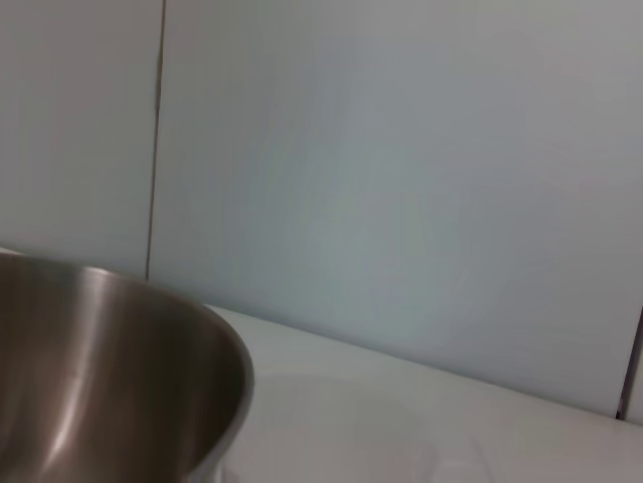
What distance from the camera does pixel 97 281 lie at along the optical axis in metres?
0.262

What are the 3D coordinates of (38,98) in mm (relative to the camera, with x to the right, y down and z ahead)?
(-266, -133, 564)

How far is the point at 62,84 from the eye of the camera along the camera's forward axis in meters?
0.552

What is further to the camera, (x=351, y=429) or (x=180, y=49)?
(x=180, y=49)

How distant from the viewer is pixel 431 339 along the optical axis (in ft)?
1.495

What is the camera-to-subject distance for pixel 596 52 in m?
0.381

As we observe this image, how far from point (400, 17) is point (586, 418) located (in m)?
0.298

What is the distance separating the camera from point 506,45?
402mm

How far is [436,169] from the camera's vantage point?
1.424 ft

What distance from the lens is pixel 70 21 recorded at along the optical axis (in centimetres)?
53.8

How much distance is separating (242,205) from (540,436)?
0.932 feet

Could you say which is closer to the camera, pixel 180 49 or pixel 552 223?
pixel 552 223

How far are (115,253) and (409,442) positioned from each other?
34.8 cm

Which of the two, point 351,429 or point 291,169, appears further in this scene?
point 291,169

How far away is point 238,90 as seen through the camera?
19.38 inches

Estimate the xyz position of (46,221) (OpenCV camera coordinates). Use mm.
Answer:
(-268, -20, 585)

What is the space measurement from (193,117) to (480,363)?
0.999 feet

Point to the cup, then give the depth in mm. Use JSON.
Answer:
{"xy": [342, 434], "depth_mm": 334}
